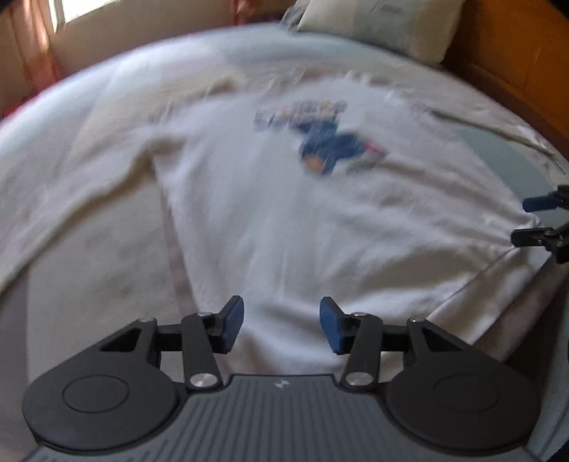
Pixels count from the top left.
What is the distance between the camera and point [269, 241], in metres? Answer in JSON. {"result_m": 0.21}
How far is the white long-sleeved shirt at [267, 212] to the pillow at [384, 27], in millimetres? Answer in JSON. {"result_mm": 882}
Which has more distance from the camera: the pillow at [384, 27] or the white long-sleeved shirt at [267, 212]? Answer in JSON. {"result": "pillow"}
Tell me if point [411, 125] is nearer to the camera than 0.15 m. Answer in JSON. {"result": false}
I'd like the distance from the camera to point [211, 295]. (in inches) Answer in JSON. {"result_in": 7}
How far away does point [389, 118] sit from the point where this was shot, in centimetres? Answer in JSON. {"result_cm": 35}
